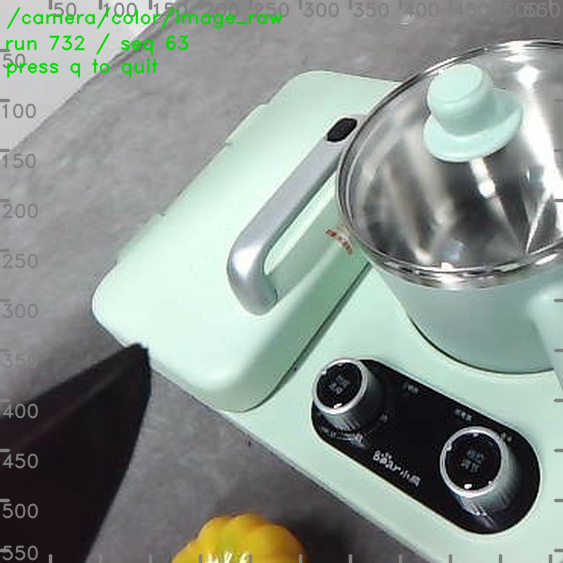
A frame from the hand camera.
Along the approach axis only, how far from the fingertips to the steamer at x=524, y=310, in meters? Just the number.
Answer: 0.164
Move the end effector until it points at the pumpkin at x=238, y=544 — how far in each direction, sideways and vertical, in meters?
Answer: left: 0.077, down: 0.227
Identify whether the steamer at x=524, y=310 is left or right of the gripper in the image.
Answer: right
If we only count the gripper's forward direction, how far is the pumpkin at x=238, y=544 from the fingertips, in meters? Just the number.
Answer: 0.167
